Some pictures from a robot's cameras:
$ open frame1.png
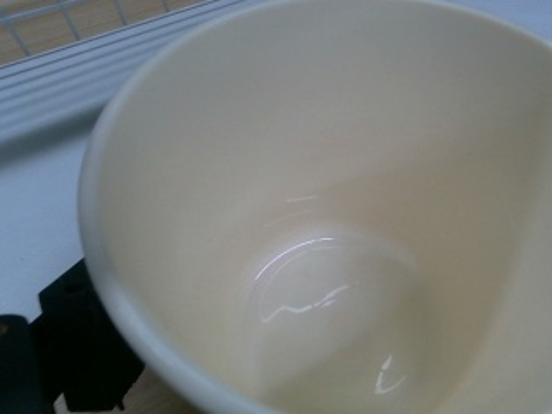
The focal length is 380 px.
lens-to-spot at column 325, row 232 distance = 12.3 cm
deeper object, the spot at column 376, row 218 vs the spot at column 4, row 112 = the spot at column 4, row 112
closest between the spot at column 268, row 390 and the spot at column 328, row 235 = the spot at column 268, row 390
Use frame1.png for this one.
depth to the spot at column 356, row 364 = 10.0 cm
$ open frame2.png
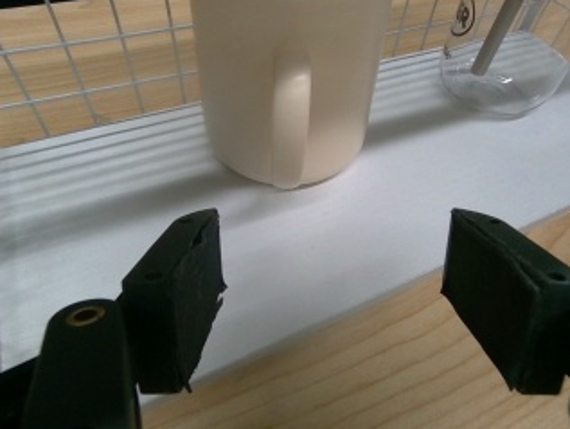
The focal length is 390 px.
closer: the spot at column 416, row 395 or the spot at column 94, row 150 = the spot at column 416, row 395
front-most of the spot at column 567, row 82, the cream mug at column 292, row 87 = the cream mug at column 292, row 87
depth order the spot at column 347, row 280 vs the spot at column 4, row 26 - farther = the spot at column 4, row 26
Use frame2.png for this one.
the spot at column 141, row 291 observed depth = 6.9 cm
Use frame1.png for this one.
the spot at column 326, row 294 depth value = 11.2 cm
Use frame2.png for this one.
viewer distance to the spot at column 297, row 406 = 14.8 cm
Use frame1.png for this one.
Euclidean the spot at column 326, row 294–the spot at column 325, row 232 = 2.1 cm
